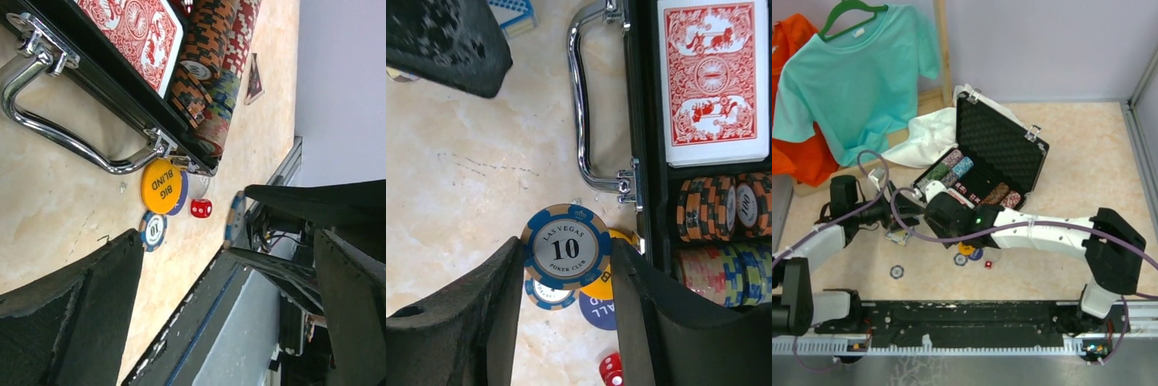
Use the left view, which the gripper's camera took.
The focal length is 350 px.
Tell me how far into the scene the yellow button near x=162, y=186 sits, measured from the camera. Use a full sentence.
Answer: The yellow button near x=162, y=186 sits 298 millimeters from the camera.
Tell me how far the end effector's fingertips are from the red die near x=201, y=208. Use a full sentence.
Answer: The Euclidean distance from the gripper fingertips to the red die near x=201, y=208 is 219 millimeters.
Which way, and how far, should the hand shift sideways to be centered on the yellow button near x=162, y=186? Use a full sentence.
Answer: To be in line with the yellow button near x=162, y=186, the fingertips should slide 56 millimeters left.
